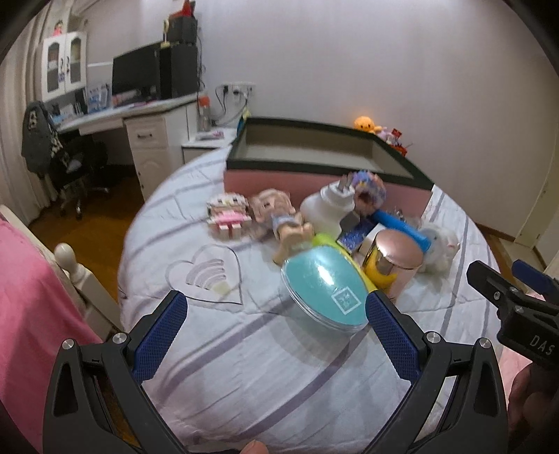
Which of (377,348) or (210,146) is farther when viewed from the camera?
(210,146)

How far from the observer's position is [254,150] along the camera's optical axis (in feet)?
1.246

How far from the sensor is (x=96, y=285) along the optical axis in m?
0.460

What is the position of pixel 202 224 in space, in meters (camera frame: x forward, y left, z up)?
(0.218, 0.075, 0.006)

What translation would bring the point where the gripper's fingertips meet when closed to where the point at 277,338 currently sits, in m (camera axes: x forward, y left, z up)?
(0.002, -0.003, -0.039)

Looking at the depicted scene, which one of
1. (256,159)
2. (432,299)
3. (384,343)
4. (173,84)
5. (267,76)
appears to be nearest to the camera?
(384,343)

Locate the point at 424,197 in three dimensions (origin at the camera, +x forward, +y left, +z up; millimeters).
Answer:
(246, -210, 45)

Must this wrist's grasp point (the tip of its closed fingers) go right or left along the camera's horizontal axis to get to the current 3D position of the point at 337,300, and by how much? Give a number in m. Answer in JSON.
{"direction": "right", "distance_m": 0.038}

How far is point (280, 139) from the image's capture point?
0.420 meters

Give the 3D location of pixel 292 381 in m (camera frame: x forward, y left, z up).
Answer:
(0.110, -0.011, -0.094)

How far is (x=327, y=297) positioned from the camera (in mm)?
120

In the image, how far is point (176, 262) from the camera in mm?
174

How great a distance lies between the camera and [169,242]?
19.1 cm

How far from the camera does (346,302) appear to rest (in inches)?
4.67

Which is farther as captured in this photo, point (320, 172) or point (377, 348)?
point (320, 172)

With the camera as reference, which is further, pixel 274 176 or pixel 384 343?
pixel 274 176

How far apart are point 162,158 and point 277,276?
1194 millimetres

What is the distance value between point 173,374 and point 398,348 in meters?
0.130

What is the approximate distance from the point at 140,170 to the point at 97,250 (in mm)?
584

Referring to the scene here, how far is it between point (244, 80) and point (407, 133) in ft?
3.942

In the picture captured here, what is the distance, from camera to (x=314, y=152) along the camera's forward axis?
0.398m

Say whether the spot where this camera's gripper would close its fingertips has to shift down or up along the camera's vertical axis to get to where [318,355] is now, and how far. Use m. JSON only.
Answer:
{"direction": "down", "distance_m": 0.049}

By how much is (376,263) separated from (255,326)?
9.5cm

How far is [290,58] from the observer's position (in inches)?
41.62

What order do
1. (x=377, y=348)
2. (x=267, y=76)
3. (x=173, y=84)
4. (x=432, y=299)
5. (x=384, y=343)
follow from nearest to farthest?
1. (x=384, y=343)
2. (x=377, y=348)
3. (x=432, y=299)
4. (x=173, y=84)
5. (x=267, y=76)

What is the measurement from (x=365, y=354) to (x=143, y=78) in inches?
71.07

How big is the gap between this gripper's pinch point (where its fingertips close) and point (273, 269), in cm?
5.0
